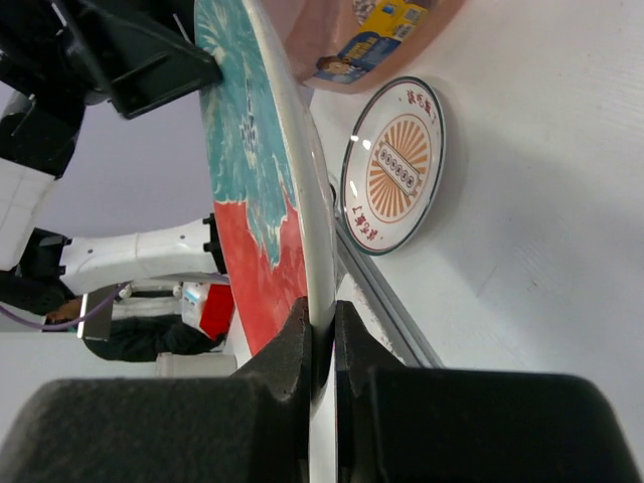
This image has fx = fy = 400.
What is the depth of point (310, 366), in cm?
8.8
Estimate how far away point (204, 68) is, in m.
0.221
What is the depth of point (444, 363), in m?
0.358
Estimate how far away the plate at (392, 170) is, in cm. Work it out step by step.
Actual span ≈ 19.3 cm
Opposite edges: (371, 253), (415, 78)
Span in the image = √((415 - 371)² + (253 - 78)²) = 180 px
Depth = focal length × actual span / span in the image = 400 × 19.3 / 180 = 42.9 cm
